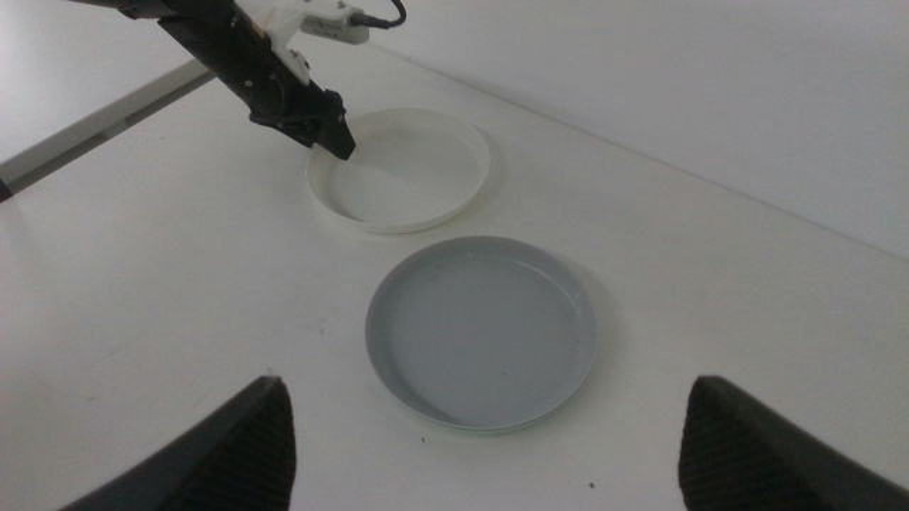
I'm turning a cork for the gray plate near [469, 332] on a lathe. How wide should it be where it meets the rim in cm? 18
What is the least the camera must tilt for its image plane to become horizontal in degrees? 43
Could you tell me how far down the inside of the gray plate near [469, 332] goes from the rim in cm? 1
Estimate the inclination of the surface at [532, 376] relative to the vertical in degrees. 89
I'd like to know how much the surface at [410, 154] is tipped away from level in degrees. 0
